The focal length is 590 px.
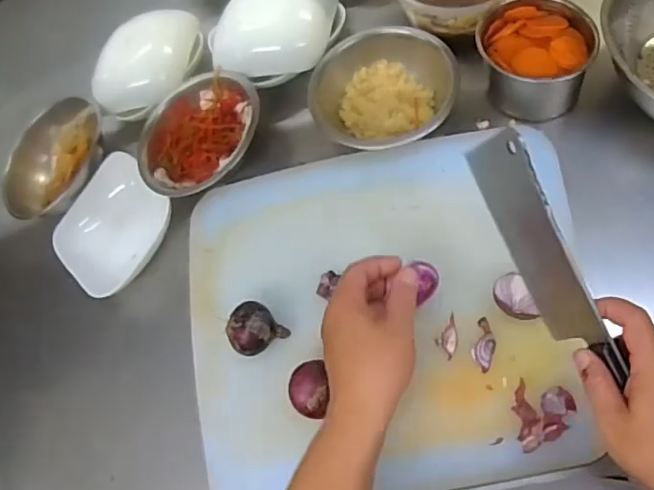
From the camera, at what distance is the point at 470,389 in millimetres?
504

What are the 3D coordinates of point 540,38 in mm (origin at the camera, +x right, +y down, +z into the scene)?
(207, -223, 565)

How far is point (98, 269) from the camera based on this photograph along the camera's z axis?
66.5cm

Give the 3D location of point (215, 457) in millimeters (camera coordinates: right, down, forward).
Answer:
(-119, 200, 552)

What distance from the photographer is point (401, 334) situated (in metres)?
0.440

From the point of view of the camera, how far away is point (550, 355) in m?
0.486

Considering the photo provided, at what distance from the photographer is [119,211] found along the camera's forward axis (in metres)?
0.688

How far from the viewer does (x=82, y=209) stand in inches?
27.72

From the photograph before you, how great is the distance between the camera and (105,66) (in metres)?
0.749

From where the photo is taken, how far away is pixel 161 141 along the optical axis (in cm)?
70.8

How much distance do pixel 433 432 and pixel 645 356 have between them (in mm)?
220

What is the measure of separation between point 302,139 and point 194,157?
0.136 m

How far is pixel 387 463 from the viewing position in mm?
513

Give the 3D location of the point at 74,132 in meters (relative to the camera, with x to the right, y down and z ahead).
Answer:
(-0.336, -0.151, 0.709)
